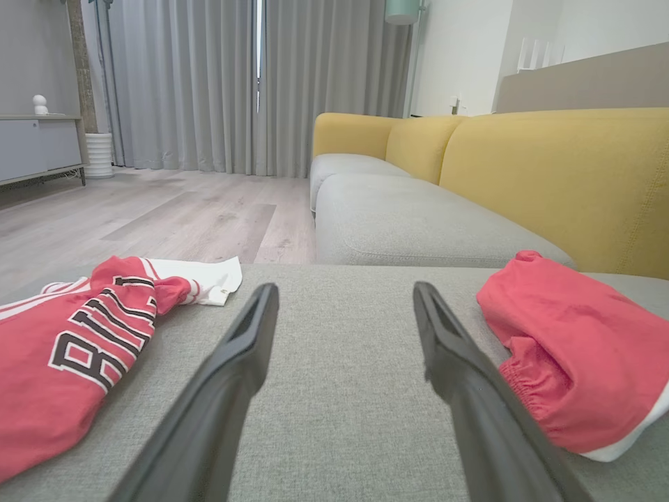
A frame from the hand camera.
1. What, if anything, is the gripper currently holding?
Nothing; it is empty.
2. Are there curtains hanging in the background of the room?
Yes, grey curtains are hanging in the background.
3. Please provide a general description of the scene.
The photo shows a living room viewed from just above a grey upholstered surface, with a red garment bearing lettering on the left and another red piece of fabric on the right. A sofa with grey seats and a yellow backrest extends along the right side. Behind it are a light wood-look floor, grey curtains and a low cabinet beside a white pot.
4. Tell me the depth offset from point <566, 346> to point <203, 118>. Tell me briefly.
With point <566, 346> set to zero depth, point <203, 118> sits at 3.28 m.
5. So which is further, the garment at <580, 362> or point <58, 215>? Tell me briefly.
Comparing point <58, 215> and the garment at <580, 362>, the more distant object is point <58, 215>.
